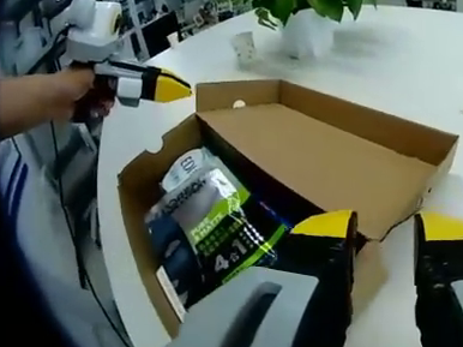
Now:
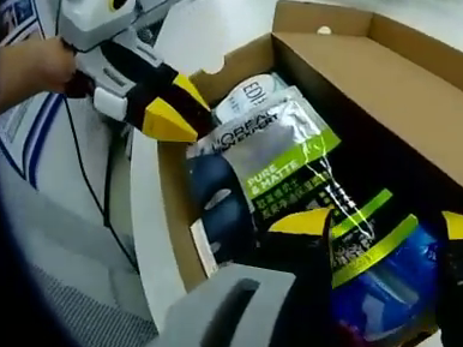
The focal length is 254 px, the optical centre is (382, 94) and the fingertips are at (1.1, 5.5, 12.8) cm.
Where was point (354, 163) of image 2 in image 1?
[261, 208]
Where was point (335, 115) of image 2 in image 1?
[245, 176]
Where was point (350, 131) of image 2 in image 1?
[256, 186]
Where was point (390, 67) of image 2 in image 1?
[294, 127]
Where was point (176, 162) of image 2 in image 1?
[138, 224]
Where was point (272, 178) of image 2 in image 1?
[207, 227]
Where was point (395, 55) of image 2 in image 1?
[299, 115]
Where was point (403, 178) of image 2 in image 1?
[296, 213]
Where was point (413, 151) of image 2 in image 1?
[298, 195]
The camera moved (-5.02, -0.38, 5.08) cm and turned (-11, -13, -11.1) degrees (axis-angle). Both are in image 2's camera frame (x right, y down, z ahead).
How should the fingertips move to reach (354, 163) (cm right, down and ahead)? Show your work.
Match in image 1: (261, 208)
Lens distortion: too large to triangulate
Depth ≈ 15.5 cm
Right of the camera ≈ -1.8 cm
Down from the camera ≈ 4.4 cm
From the fingertips = (right, down, depth) - fingertips = (-1.8, 4.4, 15.5) - (1.1, 5.5, 12.8) = (-2.9, -1.1, 2.7) cm
Between the fingers? no
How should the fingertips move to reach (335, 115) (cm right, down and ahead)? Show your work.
Match in image 1: (245, 176)
Lens distortion: too large to triangulate
Depth ≈ 19.6 cm
Right of the camera = (x - centre x) × depth / focal length = (335 - 382) × 19.6 / 254 = -3.6 cm
Down from the camera = (y - centre y) × depth / focal length = (115 - 94) × 19.6 / 254 = 1.6 cm
From the fingertips = (right, down, depth) - fingertips = (-3.6, 1.6, 19.6) - (1.1, 5.5, 12.8) = (-4.7, -3.9, 6.8) cm
Between the fingers? no
